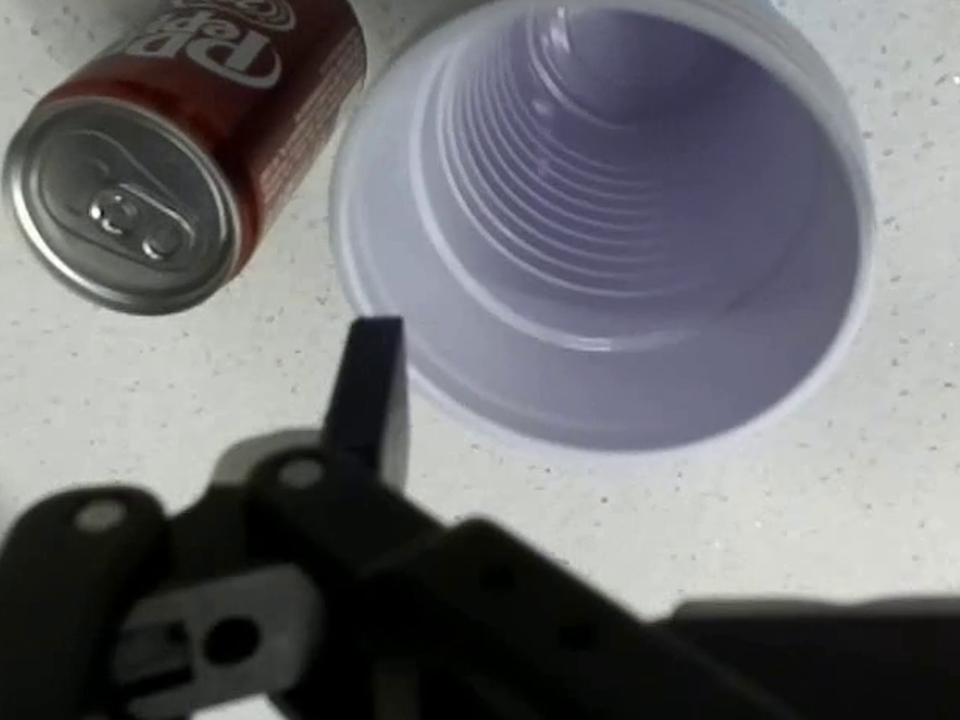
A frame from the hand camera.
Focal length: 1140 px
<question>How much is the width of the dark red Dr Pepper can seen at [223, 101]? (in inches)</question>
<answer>Roughly 2.1 inches.</answer>
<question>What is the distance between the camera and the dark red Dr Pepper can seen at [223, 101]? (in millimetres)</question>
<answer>Its depth is about 252 millimetres.</answer>
